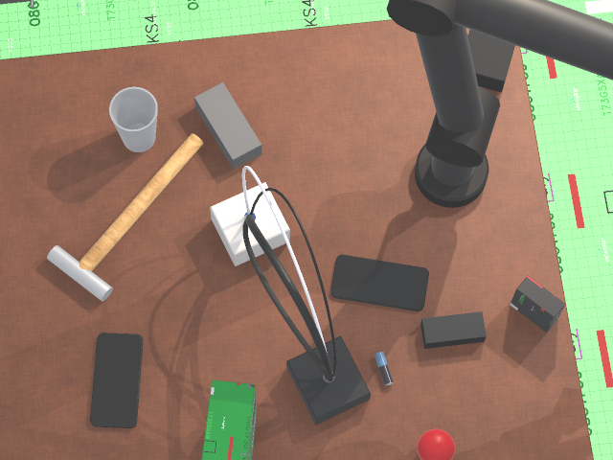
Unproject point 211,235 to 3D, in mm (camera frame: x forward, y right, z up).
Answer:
(2712, -148, -8)

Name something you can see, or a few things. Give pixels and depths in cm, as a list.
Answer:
- cup (135, 118): 275.4 cm
- battery (383, 368): 262.9 cm

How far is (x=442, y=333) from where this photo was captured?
2.633 m

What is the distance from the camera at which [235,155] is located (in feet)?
8.901

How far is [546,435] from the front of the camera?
2613 millimetres

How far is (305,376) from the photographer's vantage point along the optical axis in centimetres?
259.8

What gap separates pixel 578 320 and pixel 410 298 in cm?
89.5

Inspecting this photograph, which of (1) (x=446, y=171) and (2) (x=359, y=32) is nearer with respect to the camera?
(1) (x=446, y=171)

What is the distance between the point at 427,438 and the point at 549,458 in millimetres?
193

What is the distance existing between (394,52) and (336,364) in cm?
57.0

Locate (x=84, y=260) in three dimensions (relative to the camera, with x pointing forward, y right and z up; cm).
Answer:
(266.9, -34.0, -4.6)

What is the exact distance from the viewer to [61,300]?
2673 mm

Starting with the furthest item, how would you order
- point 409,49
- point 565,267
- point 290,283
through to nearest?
point 565,267 > point 409,49 > point 290,283

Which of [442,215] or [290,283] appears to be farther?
[442,215]

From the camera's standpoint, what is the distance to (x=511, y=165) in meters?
2.758

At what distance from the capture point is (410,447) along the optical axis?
102.51 inches

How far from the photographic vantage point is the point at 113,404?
8.564 feet

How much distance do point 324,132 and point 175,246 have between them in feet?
0.988
